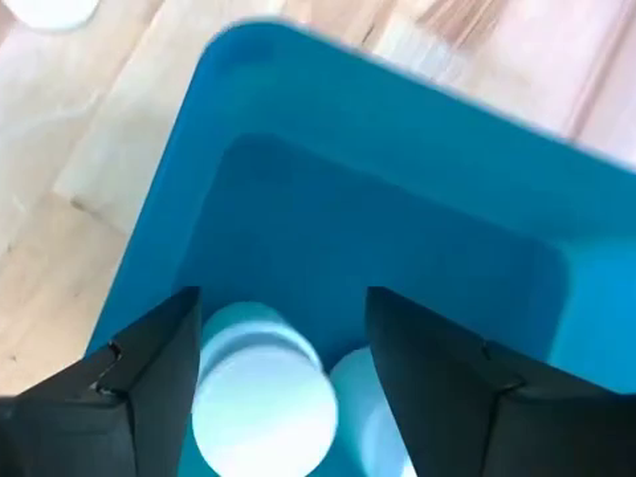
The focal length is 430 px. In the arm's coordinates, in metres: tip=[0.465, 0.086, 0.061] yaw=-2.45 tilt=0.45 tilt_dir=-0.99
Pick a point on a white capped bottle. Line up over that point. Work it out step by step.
White capped bottle: at (263, 396)
Where the gripper would land: (271, 296)
Gap right in the image ≈ -0.009 m
Gap up in the image ≈ -0.019 m
Image right, in the arm's axes = (cos(yaw), sin(yaw)) = (cos(-2.45), sin(-2.45)) = (-0.770, -0.638)
Image up, in the arm's axes = (-sin(yaw), cos(yaw)) = (0.638, -0.770)
Move = gap right · image right + gap up · image up = -0.009 · (-0.770, -0.638) + (-0.019) · (0.638, -0.770) = (-0.005, 0.020) m
Target = tip + move = (0.465, 0.086) + (-0.005, 0.020) = (0.460, 0.106) m
Length of the move = √((-0.005)² + 0.020²) = 0.021 m
Lined up before moving (within 0.02 m)? 0.021 ≥ 0.02, so no
